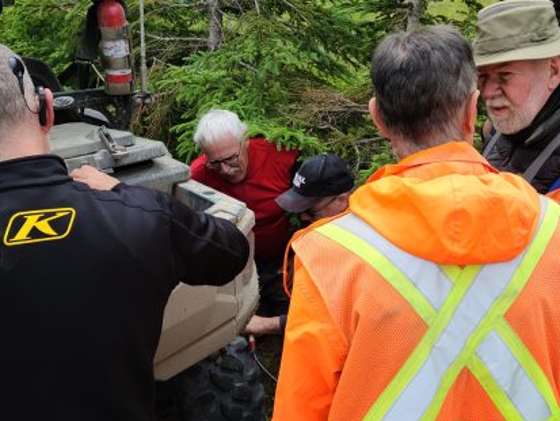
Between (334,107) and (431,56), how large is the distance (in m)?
3.28

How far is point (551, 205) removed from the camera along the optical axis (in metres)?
1.67

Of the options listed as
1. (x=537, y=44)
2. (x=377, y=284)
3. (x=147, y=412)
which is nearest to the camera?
(x=377, y=284)

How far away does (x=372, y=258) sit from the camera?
5.07 ft

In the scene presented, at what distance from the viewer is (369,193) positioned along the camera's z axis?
5.29 feet

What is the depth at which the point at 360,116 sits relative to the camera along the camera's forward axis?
5.04 meters

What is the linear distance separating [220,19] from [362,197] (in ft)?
15.3

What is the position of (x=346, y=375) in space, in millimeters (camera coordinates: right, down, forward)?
(161, 396, 1619)

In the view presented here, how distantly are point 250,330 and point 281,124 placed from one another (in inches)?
56.6

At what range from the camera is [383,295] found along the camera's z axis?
1.54m

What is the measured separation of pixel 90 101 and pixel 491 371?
2429 mm

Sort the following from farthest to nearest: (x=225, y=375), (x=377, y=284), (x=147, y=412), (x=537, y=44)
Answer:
(x=225, y=375), (x=537, y=44), (x=147, y=412), (x=377, y=284)

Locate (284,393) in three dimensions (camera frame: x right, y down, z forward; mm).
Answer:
(12, 468, 1743)

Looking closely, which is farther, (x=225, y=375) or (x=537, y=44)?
(x=225, y=375)

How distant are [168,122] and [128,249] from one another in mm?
3984

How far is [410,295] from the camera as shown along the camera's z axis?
5.06 feet

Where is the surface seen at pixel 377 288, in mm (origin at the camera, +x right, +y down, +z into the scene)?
(226, 180, 1540)

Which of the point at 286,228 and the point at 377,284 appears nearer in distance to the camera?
the point at 377,284

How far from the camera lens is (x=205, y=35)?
665 centimetres

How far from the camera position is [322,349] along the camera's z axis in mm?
1634

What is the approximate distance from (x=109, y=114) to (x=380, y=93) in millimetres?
2334

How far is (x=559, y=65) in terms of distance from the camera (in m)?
2.36

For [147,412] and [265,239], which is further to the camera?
[265,239]
